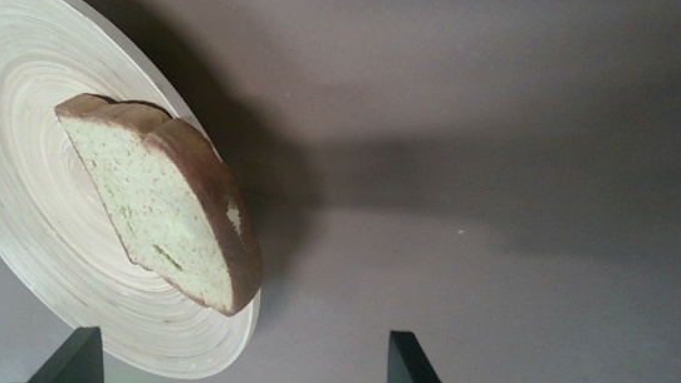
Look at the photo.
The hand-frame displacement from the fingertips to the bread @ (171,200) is 3.9 centimetres to the left, 3.7 centimetres up and 6.3 centimetres forward.
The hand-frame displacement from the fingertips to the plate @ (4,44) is 15.9 centimetres to the left, 11.8 centimetres up and 15.0 centimetres forward.
